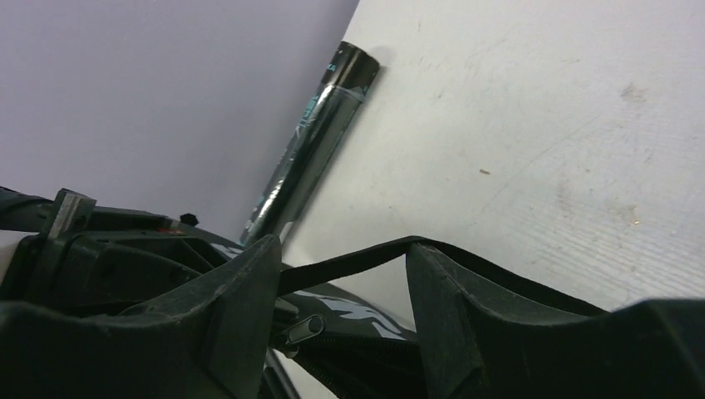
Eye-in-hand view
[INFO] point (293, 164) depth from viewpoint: 540 millimetres
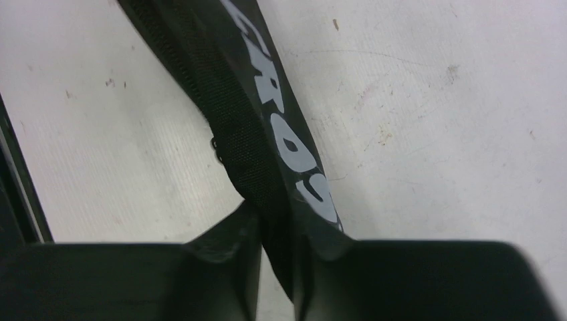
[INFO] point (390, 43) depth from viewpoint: 296 millimetres
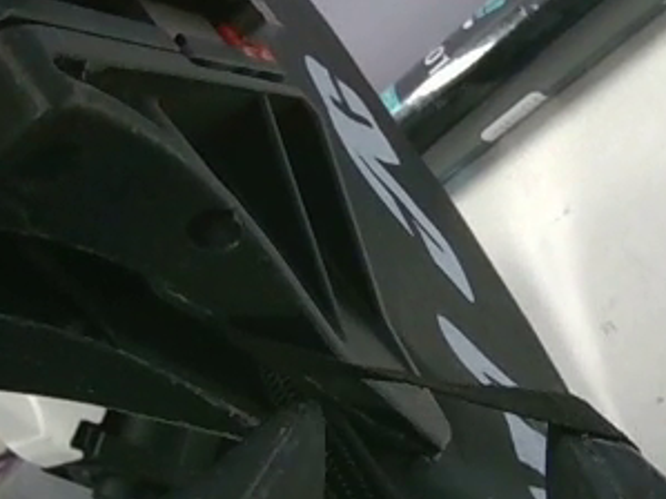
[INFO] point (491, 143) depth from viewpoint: 585 millimetres
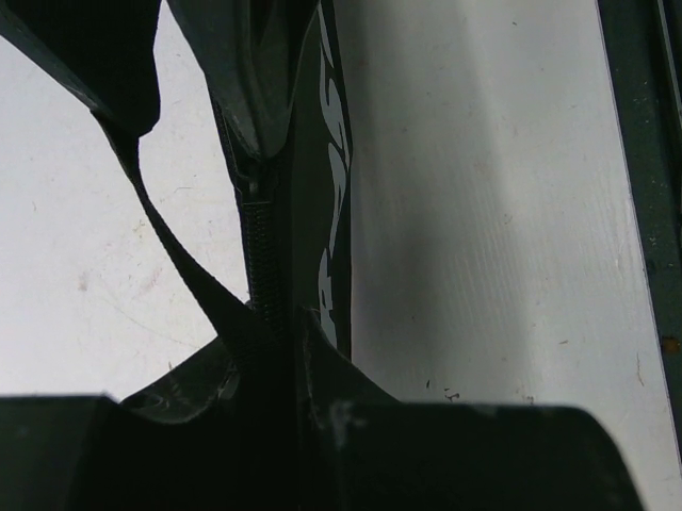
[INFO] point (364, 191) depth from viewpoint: 303 millimetres
